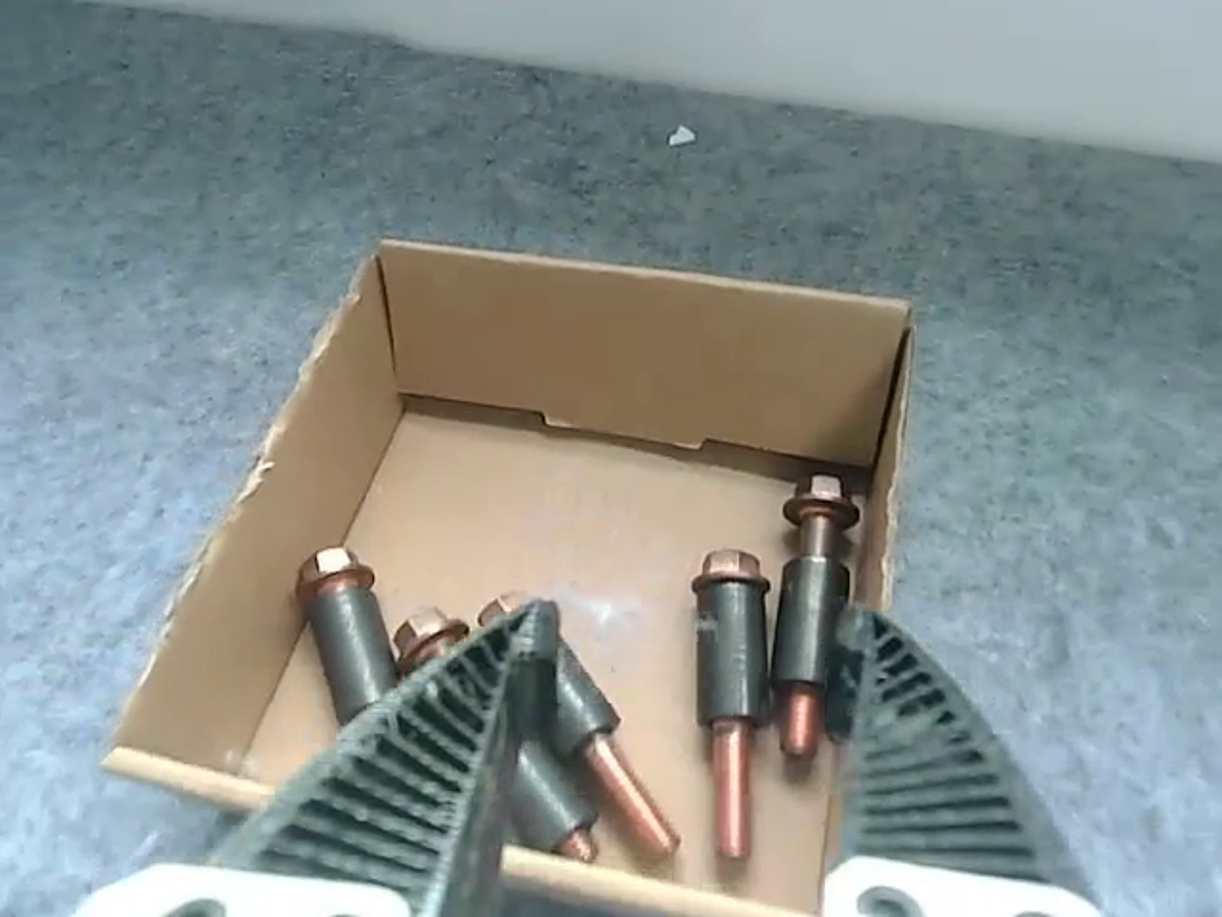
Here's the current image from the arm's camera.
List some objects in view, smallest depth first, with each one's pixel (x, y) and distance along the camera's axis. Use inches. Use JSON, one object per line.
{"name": "copper bolt with sleeve", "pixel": [548, 812], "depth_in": 7.6}
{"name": "copper bolt with sleeve", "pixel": [585, 725], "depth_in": 8.1}
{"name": "copper bolt with sleeve", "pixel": [814, 595], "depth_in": 8.6}
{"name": "copper bolt with sleeve", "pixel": [730, 587], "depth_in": 8.6}
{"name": "copper bolt with sleeve", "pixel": [335, 593], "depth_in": 8.9}
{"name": "cardboard box", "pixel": [476, 426], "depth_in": 10.7}

